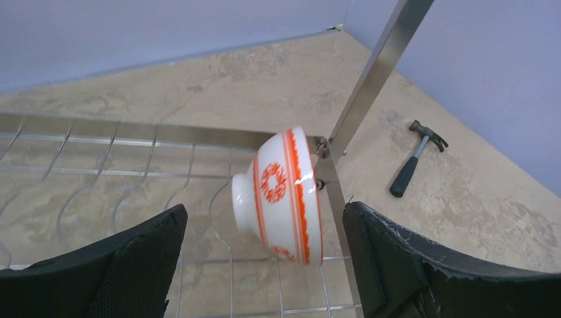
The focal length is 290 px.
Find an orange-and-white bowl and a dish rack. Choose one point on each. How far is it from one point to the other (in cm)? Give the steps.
Orange-and-white bowl: at (275, 201), depth ≈ 18.9 cm
Dish rack: at (94, 173), depth ≈ 29.9 cm
Offset in the image plane ≈ 19.6 cm
Depth offset = 29.9 - 18.9 = 11.0 cm
Straight-line distance = sqrt(offset in the image plane^2 + depth offset^2) = sqrt(19.6^2 + 11.0^2) = 22.5 cm
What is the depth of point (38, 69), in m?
0.373
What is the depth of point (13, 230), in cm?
24.9
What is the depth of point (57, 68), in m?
0.385
